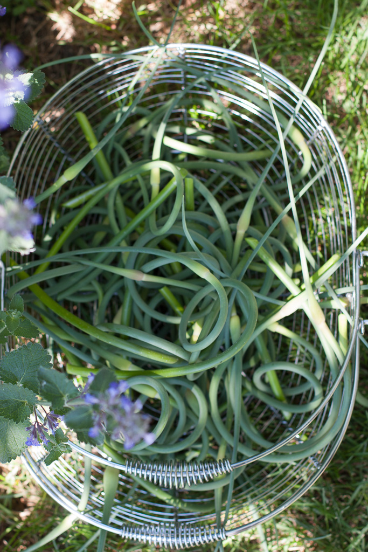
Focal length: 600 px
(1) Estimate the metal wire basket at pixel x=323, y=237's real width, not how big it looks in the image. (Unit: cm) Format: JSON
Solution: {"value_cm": 29.9}
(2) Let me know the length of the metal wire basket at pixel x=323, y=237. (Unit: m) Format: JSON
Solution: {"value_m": 0.461}
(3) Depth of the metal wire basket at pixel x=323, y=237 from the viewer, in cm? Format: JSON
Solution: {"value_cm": 59.7}
